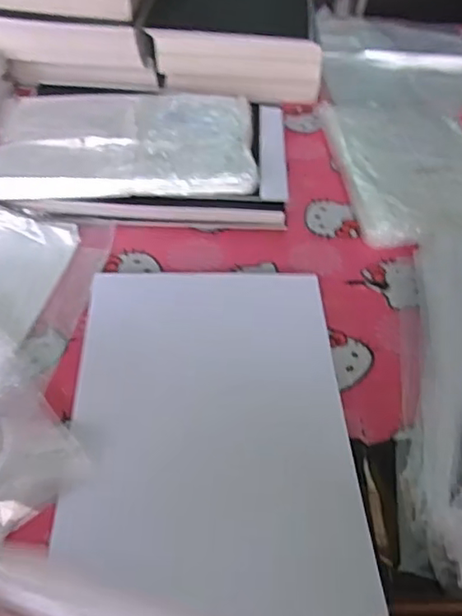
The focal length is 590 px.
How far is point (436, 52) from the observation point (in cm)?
123.1

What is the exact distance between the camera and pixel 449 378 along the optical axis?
541 millimetres

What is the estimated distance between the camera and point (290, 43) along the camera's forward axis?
0.94 m

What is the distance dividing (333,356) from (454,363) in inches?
5.05

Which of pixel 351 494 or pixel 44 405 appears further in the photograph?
pixel 44 405

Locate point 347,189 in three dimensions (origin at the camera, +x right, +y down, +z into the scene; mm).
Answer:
(164, -167, 837)

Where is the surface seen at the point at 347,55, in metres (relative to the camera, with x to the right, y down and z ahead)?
(0.230, -0.498, 1.175)

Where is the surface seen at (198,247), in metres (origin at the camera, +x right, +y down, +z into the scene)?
(-0.041, -0.076, 0.755)

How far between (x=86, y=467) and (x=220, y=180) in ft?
1.33

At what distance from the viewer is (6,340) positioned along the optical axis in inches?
23.86

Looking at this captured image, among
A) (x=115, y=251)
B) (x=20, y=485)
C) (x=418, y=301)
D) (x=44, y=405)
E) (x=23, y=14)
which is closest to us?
(x=20, y=485)

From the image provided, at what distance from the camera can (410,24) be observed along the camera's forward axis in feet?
4.38

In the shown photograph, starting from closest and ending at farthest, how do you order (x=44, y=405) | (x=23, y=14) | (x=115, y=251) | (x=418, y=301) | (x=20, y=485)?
(x=20, y=485)
(x=44, y=405)
(x=418, y=301)
(x=115, y=251)
(x=23, y=14)

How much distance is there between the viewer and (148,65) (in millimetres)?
980

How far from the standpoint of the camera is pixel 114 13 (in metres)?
0.93

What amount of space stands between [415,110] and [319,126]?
0.511ft

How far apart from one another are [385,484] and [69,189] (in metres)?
0.52

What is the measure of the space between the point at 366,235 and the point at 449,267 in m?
0.14

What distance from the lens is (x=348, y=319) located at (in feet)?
2.20

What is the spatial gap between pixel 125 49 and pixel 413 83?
1.729ft

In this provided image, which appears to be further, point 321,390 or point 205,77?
point 205,77

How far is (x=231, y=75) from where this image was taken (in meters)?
1.00

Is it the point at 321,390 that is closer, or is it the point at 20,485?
the point at 20,485
